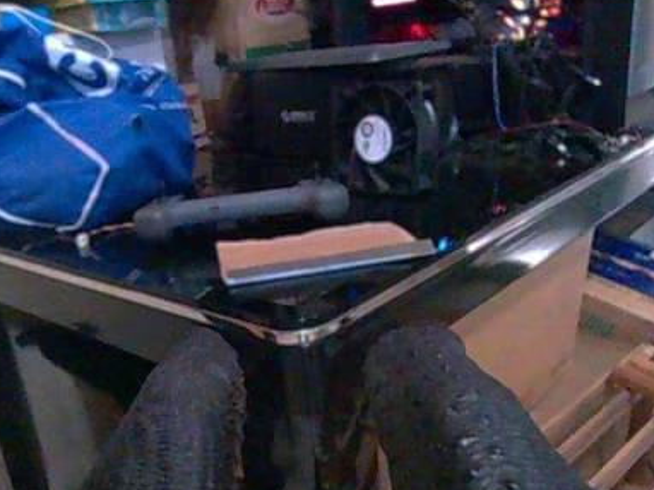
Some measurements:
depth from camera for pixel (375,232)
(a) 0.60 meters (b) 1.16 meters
(a)
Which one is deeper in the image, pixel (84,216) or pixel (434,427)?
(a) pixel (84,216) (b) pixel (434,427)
(a)
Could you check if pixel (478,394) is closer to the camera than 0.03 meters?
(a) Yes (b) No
(b)
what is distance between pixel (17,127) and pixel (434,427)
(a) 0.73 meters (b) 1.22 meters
(a)
